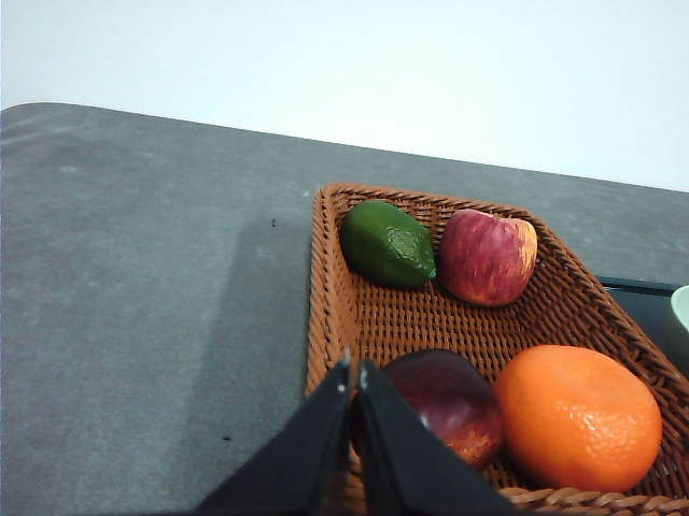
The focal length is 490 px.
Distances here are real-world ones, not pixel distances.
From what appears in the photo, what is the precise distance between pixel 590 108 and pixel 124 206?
2.100 ft

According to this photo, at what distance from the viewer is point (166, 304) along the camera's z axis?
0.34 metres

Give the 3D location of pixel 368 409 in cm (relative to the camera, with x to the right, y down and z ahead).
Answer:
(0.2, 3.1, 9.8)

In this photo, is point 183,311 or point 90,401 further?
point 183,311

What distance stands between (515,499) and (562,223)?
47.6 cm

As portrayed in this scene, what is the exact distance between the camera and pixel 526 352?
260 millimetres

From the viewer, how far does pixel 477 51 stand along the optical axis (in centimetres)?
66.7

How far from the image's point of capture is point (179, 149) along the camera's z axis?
1.937 ft

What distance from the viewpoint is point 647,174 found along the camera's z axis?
0.79 m

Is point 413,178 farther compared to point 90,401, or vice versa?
point 413,178

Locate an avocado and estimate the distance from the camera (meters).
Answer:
(388,243), 0.357 meters

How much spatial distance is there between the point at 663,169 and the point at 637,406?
2.294ft

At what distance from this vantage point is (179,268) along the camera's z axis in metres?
0.38

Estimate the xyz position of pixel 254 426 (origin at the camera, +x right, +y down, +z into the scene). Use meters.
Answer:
(-0.056, 0.091, 0.262)

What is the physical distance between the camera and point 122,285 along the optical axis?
1.135 ft

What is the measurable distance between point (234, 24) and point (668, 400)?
0.61m

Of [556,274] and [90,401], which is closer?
[90,401]

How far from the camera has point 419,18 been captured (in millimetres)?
640

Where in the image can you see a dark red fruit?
(447,403)
